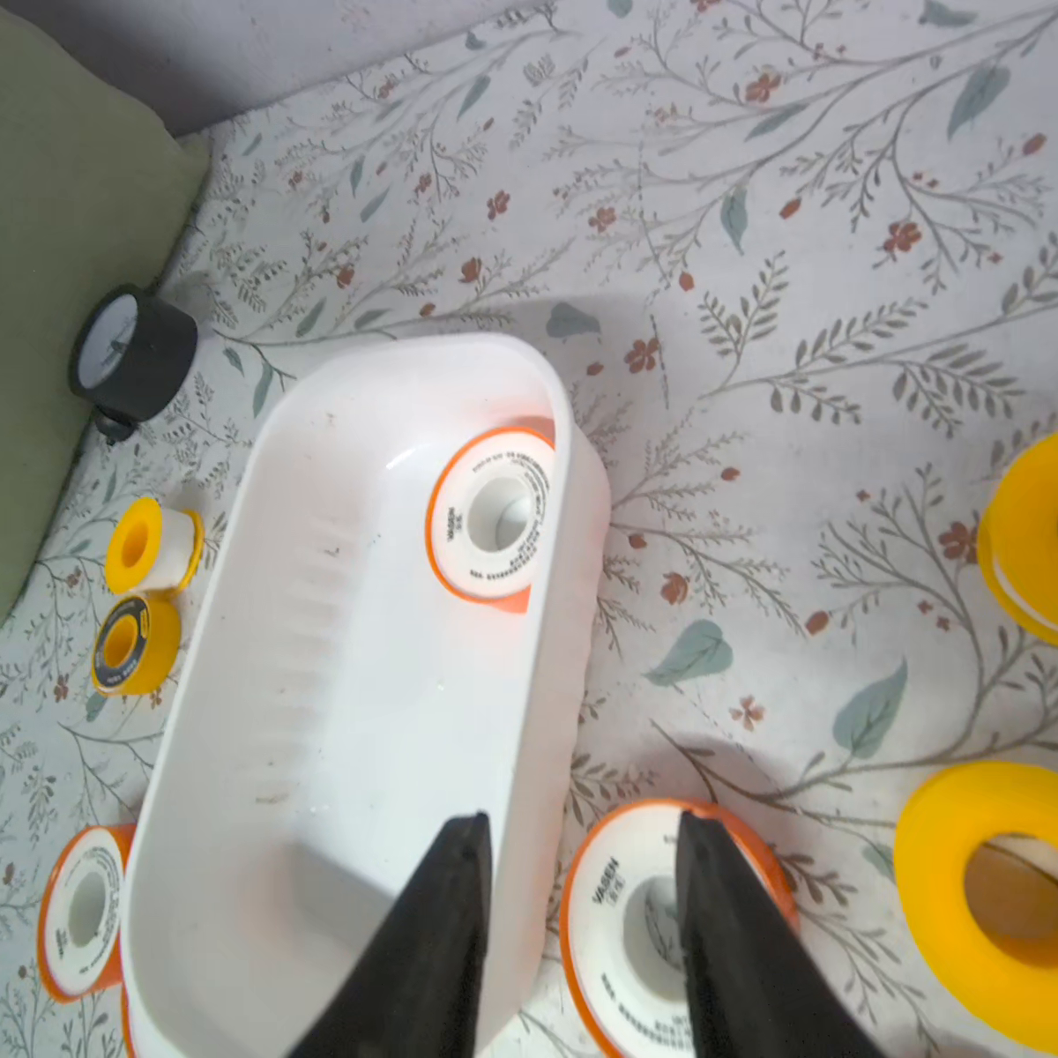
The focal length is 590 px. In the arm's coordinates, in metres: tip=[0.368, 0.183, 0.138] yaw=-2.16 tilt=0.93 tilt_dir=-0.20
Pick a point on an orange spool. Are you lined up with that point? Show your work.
Orange spool: pixel (643, 924)
Spot straight below the gripper: (752, 810)
Offset right in the picture ≈ -0.039 m
Offset up in the picture ≈ -0.034 m
Picture right, in the arm's axes = (cos(yaw), sin(yaw)) = (cos(-2.16), sin(-2.16)) = (-0.556, -0.831)
Picture up, in the arm's axes = (-sin(yaw), cos(yaw)) = (0.831, -0.556)
Move = offset right · picture right + offset up · picture up = -0.039 · (-0.556, -0.831) + (-0.034) · (0.831, -0.556) = (-0.007, 0.051) m
Goal = tip + move = (0.368, 0.183) + (-0.007, 0.051) = (0.361, 0.234) m
Length of the move = √((-0.007)² + 0.051²) = 0.051 m
Lined up (within 0.02 m)? 0.051 ≥ 0.02, so no
